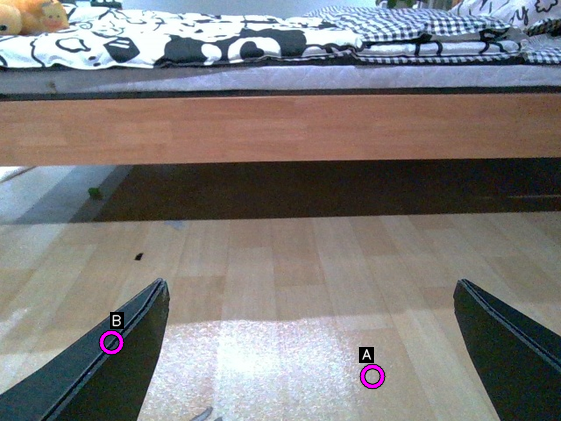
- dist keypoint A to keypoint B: 27.0 inches
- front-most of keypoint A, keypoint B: keypoint B
